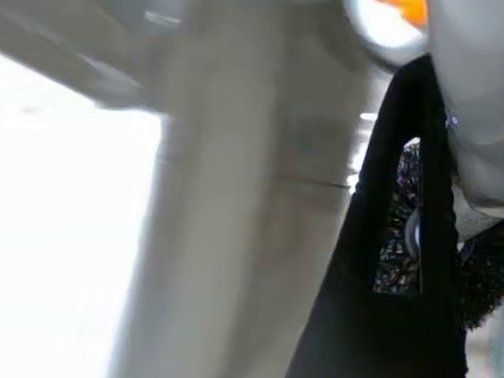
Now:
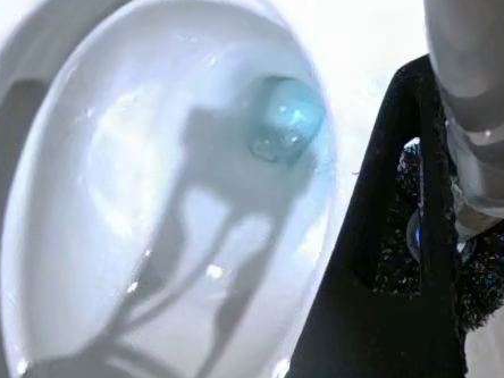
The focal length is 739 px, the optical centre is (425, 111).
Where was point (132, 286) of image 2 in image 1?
out of view
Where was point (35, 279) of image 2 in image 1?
out of view
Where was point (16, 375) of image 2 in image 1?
out of view
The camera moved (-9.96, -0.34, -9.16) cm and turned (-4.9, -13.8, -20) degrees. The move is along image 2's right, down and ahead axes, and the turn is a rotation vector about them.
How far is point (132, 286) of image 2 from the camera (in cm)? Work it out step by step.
Match in image 1: out of view, so can't triangulate
Depth ~ 61.4 cm
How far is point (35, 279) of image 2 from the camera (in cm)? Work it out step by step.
Match in image 1: out of view, so can't triangulate
Depth ~ 57.9 cm
